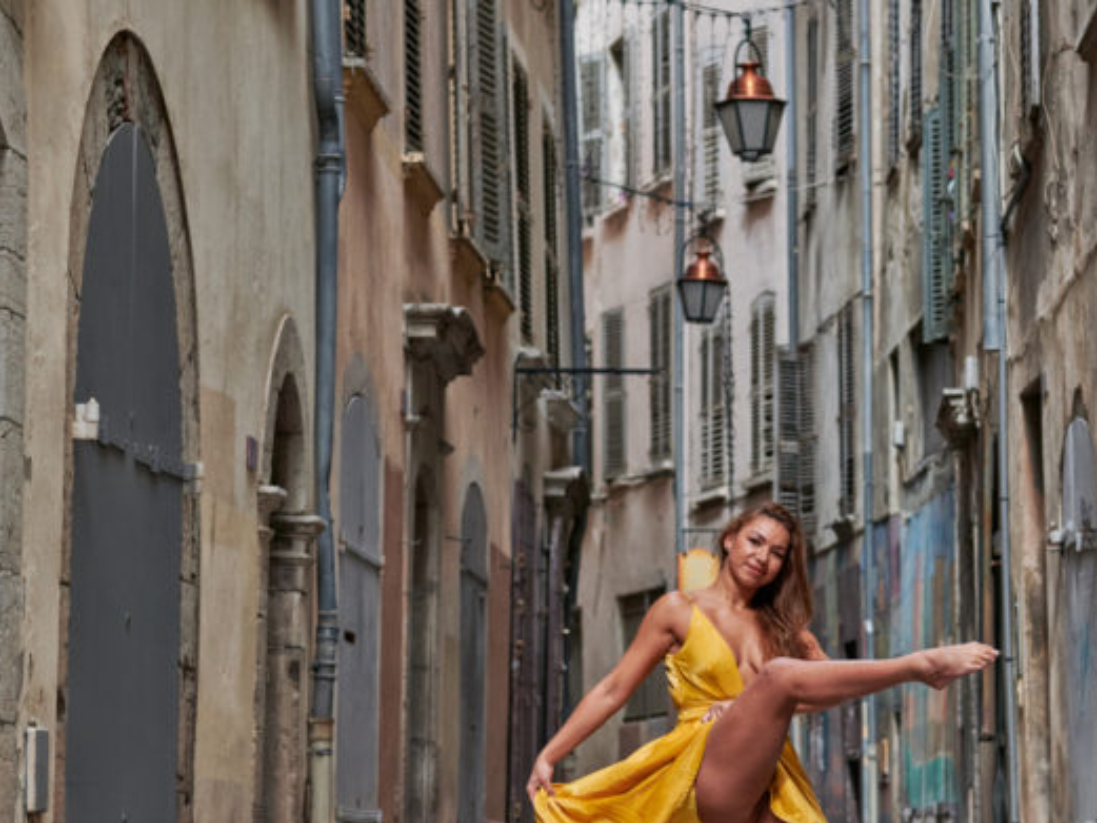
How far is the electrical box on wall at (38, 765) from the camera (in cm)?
793.6
